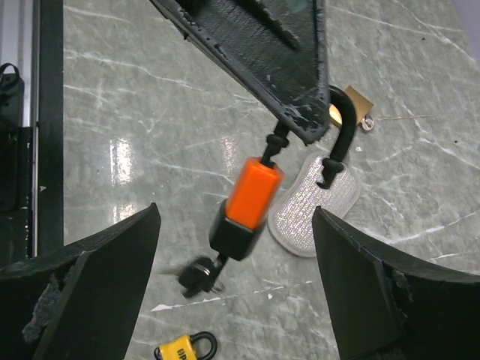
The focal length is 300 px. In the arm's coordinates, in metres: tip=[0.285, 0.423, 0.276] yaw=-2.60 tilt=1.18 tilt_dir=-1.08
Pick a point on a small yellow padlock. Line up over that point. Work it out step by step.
Small yellow padlock: pixel (181, 349)
Going straight down, the gripper lands at: (234, 214)
Offset right in the image ≈ -0.043 m
Offset up in the image ≈ -0.116 m
Image right, in the arm's axes = (cos(yaw), sin(yaw)) = (cos(-2.60), sin(-2.60)) = (-0.857, -0.516)
Image up, in the arm's axes = (-sin(yaw), cos(yaw)) = (0.516, -0.857)
Move = offset right · image right + offset up · image up = -0.043 · (-0.857, -0.516) + (-0.116) · (0.516, -0.857) = (-0.023, 0.122) m
Target = tip + move = (0.285, 0.423) + (-0.023, 0.122) = (0.262, 0.545) m
Length of the move = √((-0.023)² + 0.122²) = 0.124 m
Already lined up (within 0.02 m)? 0.124 ≥ 0.02, so no
